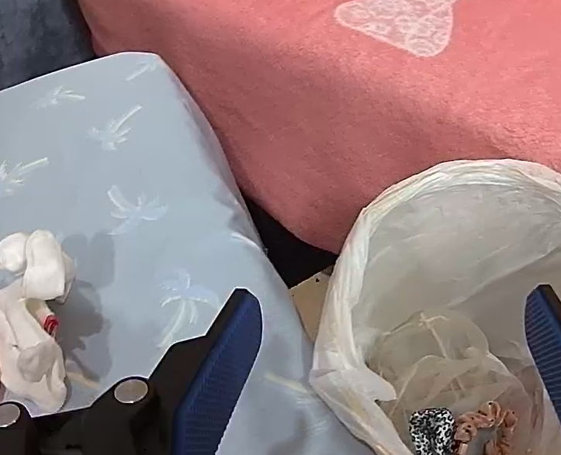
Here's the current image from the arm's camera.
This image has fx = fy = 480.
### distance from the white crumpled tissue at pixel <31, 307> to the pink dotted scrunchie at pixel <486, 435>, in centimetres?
I get 35.0 cm.

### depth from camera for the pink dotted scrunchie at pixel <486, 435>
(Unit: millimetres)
Roughly 352 mm.

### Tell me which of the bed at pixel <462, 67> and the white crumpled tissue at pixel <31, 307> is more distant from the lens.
My answer is the bed.

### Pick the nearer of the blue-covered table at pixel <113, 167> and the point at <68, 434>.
I'd say the point at <68, 434>.

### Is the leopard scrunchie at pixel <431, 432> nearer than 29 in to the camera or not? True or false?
true

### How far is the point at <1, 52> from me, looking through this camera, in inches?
The camera is 23.8 in from the point at <1, 52>.

